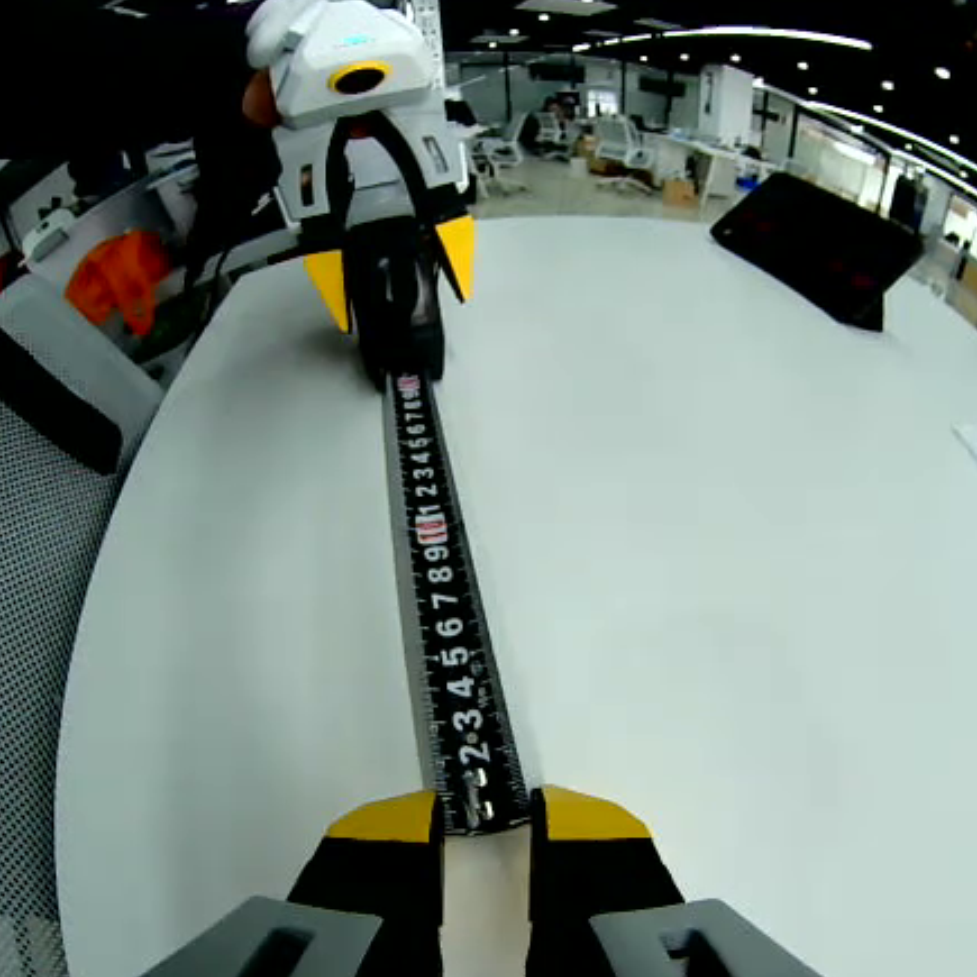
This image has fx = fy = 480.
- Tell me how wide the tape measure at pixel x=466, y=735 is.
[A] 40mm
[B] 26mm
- B
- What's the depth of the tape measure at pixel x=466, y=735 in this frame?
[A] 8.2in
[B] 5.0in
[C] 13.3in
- B
